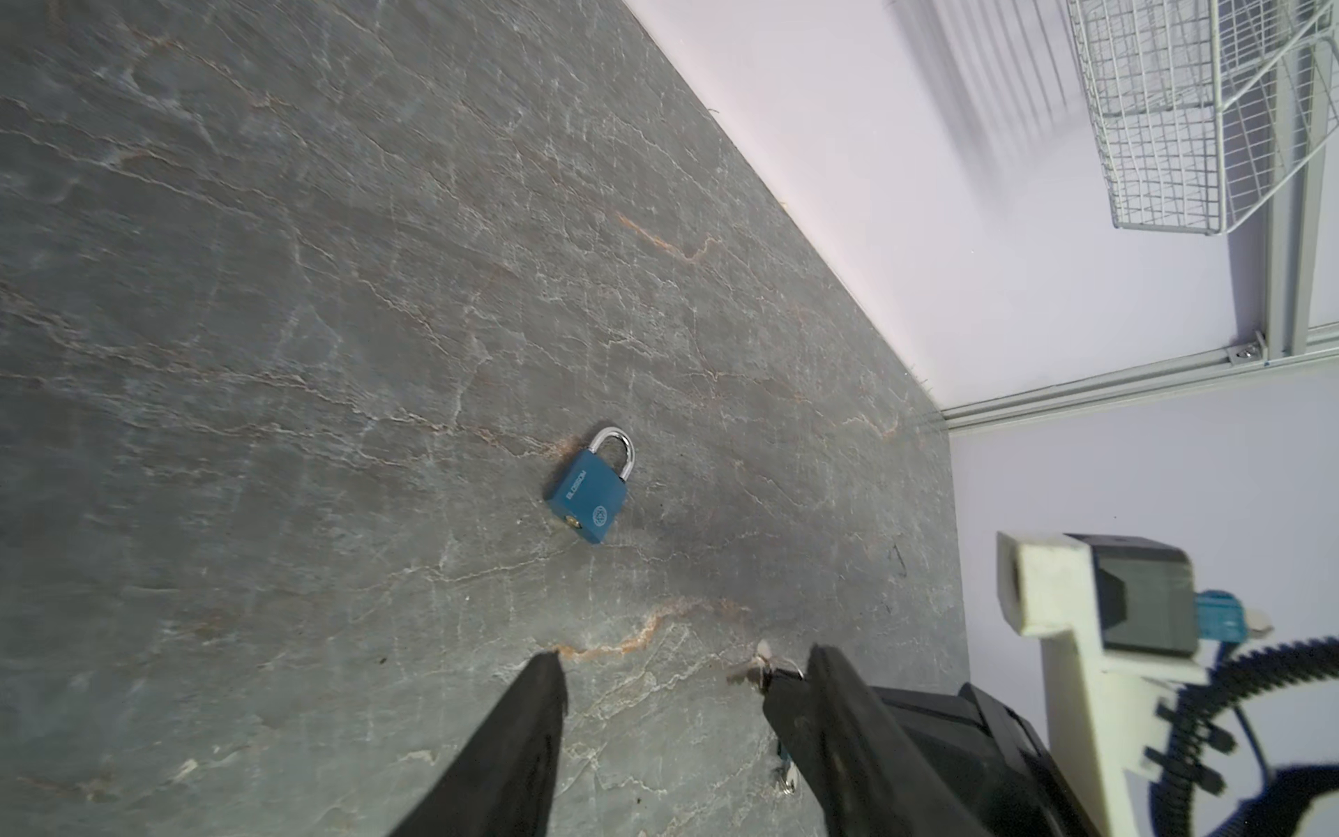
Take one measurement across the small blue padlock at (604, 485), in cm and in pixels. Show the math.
Actual size ≈ 3.6 cm
Edges: (572, 463), (624, 498)
Size in the image = √((624 - 572)² + (498 - 463)²) = 63 px
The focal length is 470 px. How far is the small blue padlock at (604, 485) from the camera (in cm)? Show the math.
Depth = focal length × actual size / size in the image = 470 × 3.6 / 63 = 26.9 cm
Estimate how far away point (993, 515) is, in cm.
73.6
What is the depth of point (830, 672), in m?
0.086
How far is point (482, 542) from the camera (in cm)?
22.6
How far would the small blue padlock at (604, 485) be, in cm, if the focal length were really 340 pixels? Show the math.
Depth = focal length × actual size / size in the image = 340 × 3.6 / 63 = 19.4 cm
